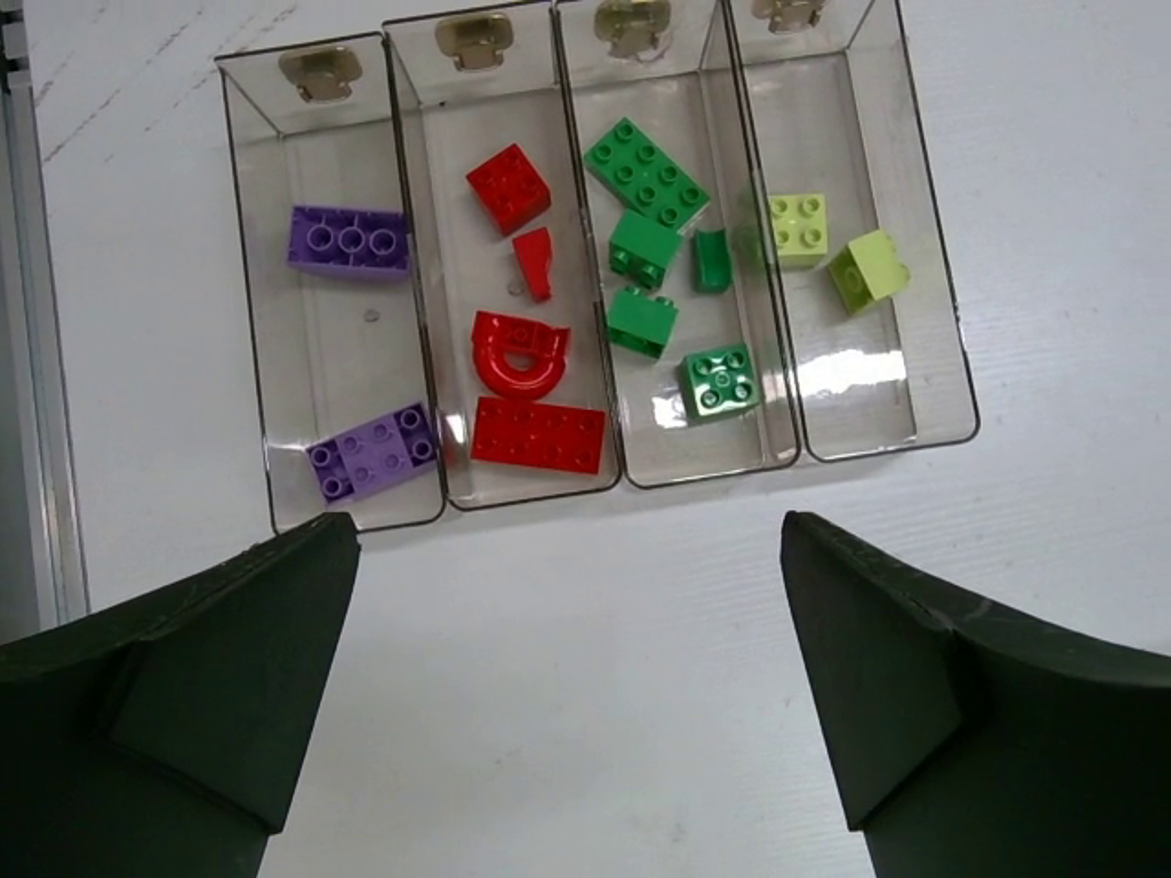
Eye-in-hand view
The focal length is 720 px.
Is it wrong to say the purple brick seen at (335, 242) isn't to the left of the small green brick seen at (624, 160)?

yes

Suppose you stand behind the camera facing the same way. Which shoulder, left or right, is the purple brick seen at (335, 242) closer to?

left

